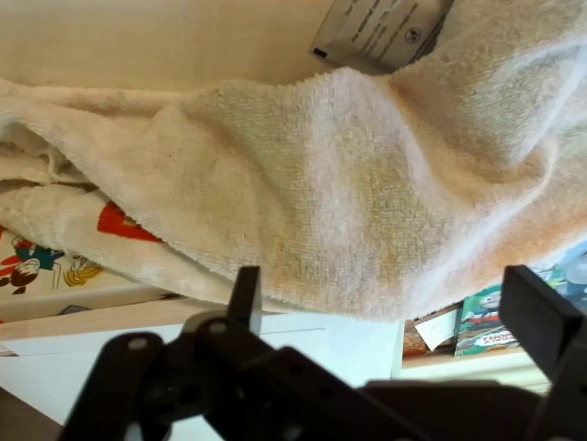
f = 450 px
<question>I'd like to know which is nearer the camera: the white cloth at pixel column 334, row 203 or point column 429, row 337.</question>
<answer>The white cloth at pixel column 334, row 203 is nearer.</answer>
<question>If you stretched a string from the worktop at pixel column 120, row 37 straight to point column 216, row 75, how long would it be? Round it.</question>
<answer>About 5 cm, straight-line.</answer>
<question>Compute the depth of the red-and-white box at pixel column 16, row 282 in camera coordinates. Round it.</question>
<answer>I'd say 24 cm.</answer>
